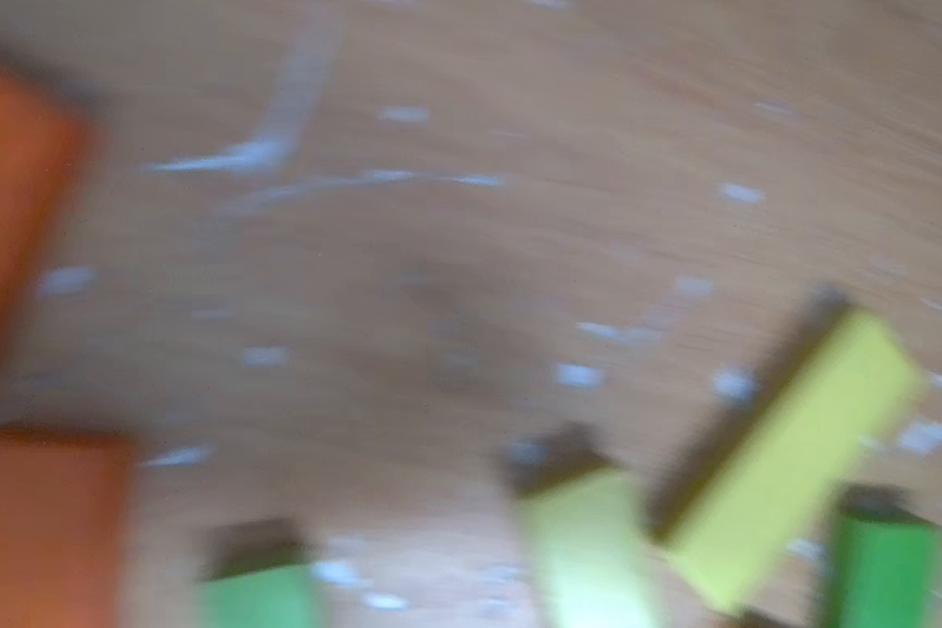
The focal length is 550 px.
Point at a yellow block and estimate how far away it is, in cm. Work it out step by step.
Position in the image: (769, 485)
Edge pixels: (686, 580), (894, 338)
Apparent size = √((894 - 686)² + (580 - 338)²) = 319 px
True size ≈ 8.9 cm
Distance from the camera = focal length · true size / apparent size = 550 · 8.9 / 319 = 15.3 cm
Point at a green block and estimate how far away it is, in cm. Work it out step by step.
Position in the image: (883, 546)
Edge pixels: (824, 609), (925, 623)
Apparent size = √((925 - 824)² + (623 - 609)²) = 102 px
True size ≈ 3.1 cm
Distance from the camera = focal length · true size / apparent size = 550 · 3.1 / 102 = 16.7 cm
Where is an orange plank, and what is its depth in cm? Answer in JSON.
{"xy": [41, 488], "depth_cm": 11.8}
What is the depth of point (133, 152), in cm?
12.7
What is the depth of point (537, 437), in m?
0.156
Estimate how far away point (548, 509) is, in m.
0.143
